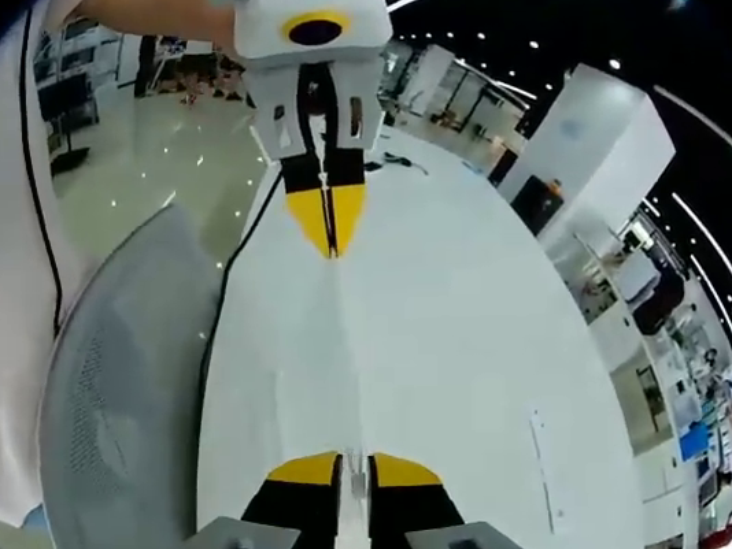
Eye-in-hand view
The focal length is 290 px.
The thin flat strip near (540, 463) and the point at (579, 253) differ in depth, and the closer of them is the thin flat strip near (540, 463).
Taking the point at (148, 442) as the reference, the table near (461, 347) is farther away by 0.3 m.
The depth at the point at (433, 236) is 0.8 m.
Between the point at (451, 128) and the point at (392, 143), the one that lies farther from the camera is the point at (451, 128).
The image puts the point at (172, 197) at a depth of 2.0 m.
